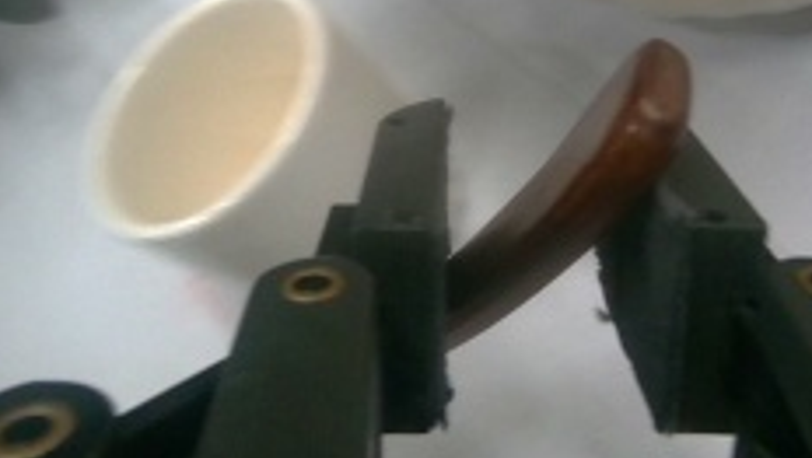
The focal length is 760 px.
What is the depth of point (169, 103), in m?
0.185
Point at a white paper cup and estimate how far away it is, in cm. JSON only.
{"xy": [243, 106], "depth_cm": 20.0}
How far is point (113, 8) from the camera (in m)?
0.342
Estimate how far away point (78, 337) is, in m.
0.248
